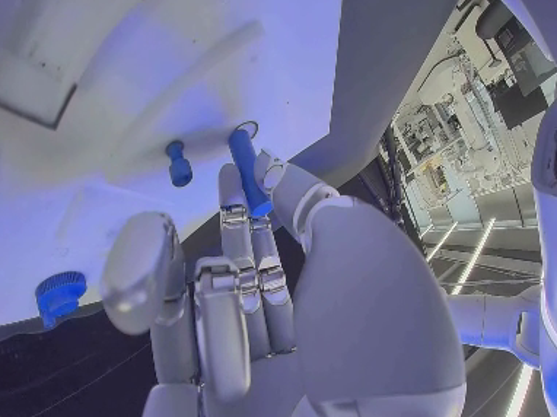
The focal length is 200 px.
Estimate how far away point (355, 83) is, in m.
0.17
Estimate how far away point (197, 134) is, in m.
0.11
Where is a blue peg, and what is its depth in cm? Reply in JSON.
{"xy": [178, 162], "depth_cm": 9.7}
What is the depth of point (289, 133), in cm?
18.5
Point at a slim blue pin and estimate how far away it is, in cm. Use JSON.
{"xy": [247, 171], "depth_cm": 12.6}
